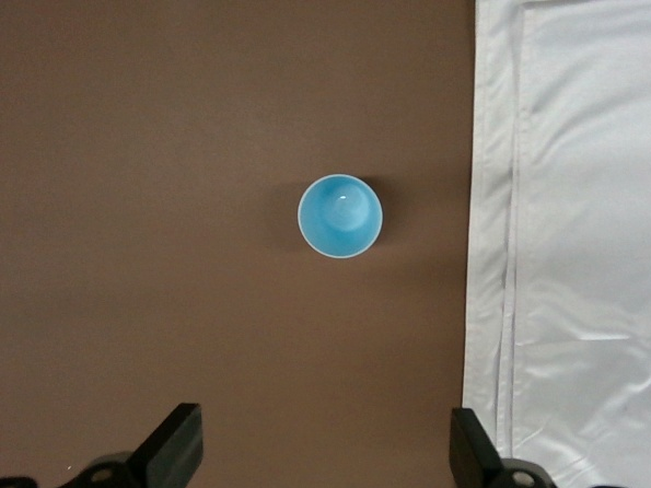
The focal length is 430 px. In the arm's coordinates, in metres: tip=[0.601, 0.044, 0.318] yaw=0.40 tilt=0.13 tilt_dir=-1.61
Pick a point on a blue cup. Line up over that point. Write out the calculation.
Blue cup: at (339, 216)
Where the gripper would land: (360, 263)
Offset right in the picture ≈ -0.021 m
Offset up in the picture ≈ 0.055 m
Picture right, in the arm's axes = (cos(yaw), sin(yaw)) = (cos(0.40), sin(0.40)) = (0.921, 0.389)
Picture up, in the arm's axes = (-sin(yaw), cos(yaw)) = (-0.389, 0.921)
Move = offset right * picture right + offset up * picture up = -0.021 * (0.921, 0.389) + 0.055 * (-0.389, 0.921) = (-0.041, 0.042) m
Target = tip + move = (0.601, 0.044) + (-0.041, 0.042) = (0.560, 0.086) m
Length of the move = sqrt((-0.041)^2 + 0.042^2) = 0.059 m
Lined up before moving (within 0.02 m)? 0.059 >= 0.02, so no
